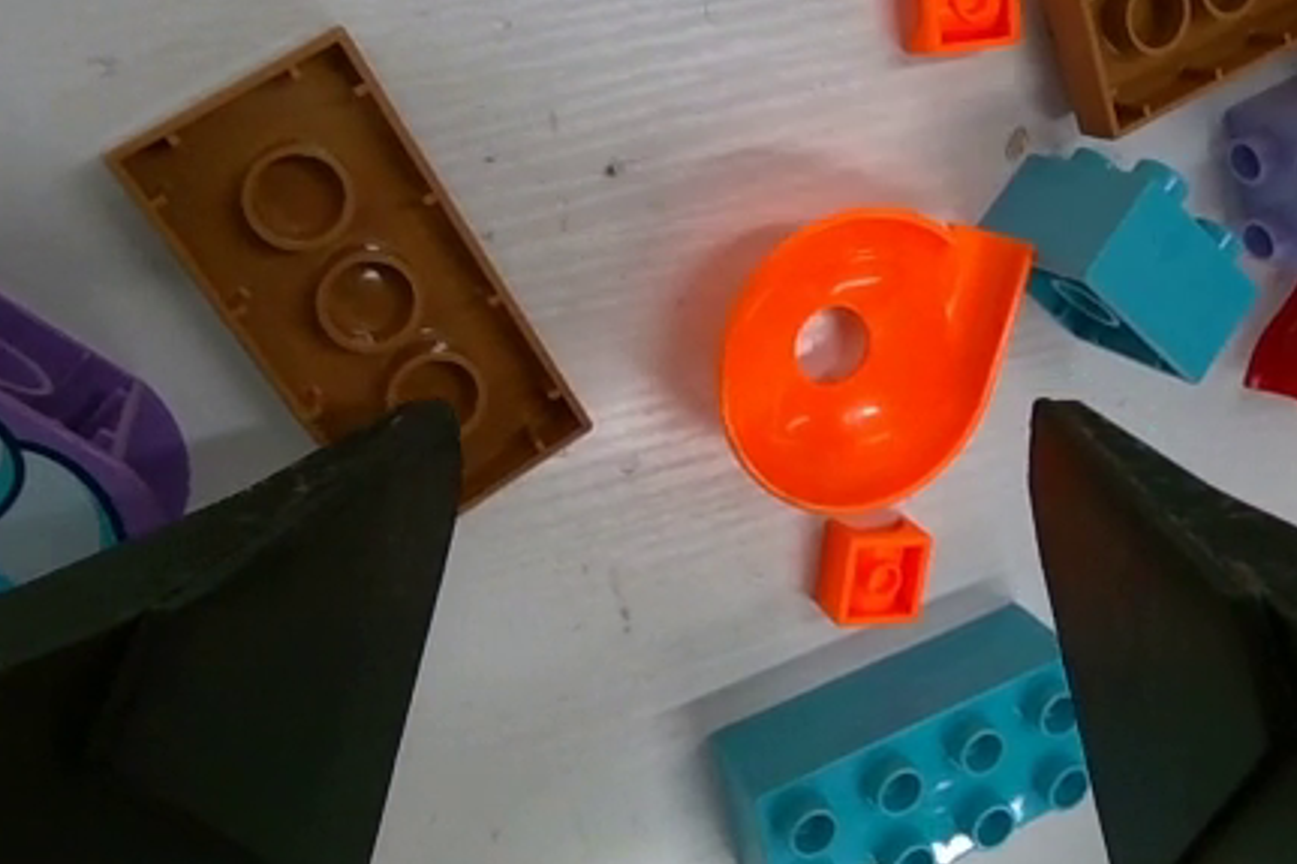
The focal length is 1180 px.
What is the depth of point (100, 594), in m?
0.09
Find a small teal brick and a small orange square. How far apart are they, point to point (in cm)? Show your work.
Small teal brick: pixel (910, 763), depth ≈ 19.4 cm
Small orange square: pixel (871, 579), depth ≈ 19.8 cm
Gap in the image plane ≈ 3.0 cm
Depth gap = 19.8 - 19.4 = 0.4 cm
Straight-line distance = √(gap in the image plane² + depth gap²) = √(3.0² + 0.4²) = 3.0 cm
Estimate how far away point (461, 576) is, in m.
0.18
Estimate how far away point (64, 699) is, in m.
0.07
